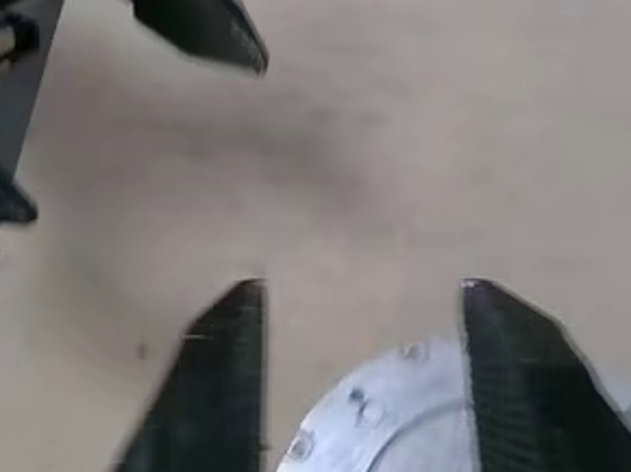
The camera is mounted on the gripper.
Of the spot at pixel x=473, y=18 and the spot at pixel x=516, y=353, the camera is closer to the spot at pixel x=516, y=353.
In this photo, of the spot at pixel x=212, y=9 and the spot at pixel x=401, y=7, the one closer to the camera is the spot at pixel x=212, y=9.
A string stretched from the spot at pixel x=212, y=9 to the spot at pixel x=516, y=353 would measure 16 centimetres.
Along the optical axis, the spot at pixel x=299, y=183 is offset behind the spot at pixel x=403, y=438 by 10 centimetres.
